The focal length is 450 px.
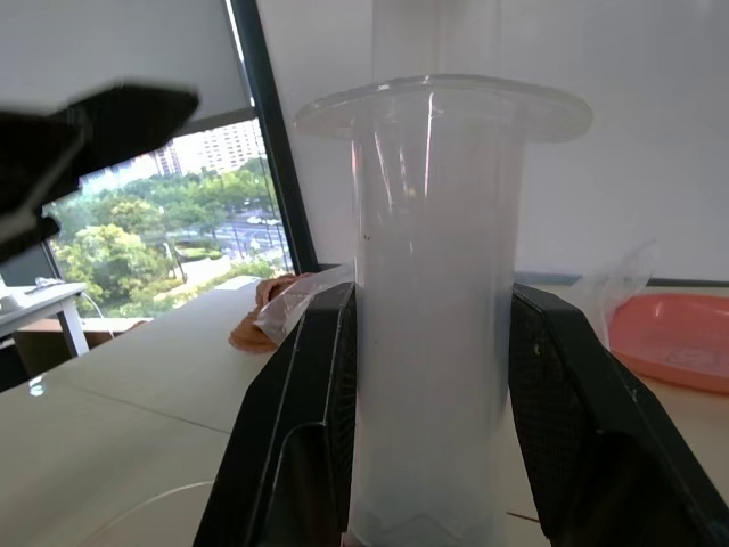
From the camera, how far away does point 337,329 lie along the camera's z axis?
0.078m

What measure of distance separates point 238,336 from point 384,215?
1.594ft

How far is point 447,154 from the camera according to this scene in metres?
0.080

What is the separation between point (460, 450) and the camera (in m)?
0.090

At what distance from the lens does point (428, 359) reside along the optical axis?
86 mm

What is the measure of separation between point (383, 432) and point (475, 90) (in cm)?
6.8

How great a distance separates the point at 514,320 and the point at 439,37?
55 millimetres

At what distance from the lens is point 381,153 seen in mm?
84

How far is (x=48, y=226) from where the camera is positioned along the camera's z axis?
0.582ft

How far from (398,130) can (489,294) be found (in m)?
0.035

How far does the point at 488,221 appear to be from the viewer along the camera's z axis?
0.276ft

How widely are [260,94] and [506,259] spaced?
2.711 feet

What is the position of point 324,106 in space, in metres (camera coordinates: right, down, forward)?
(-0.007, -0.033, 0.088)

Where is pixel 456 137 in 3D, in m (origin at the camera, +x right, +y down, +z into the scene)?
(0.017, -0.024, 0.080)

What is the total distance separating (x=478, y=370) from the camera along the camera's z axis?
0.285ft

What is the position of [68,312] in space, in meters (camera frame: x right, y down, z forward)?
(-0.643, 0.086, 0.991)

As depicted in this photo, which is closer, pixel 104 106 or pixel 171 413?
pixel 104 106

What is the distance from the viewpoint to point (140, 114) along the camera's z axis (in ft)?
0.544

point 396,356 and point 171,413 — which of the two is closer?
point 396,356

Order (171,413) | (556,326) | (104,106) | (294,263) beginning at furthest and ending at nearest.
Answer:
(294,263) → (171,413) → (104,106) → (556,326)

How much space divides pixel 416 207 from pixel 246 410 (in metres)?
0.045

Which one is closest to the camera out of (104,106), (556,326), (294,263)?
(556,326)
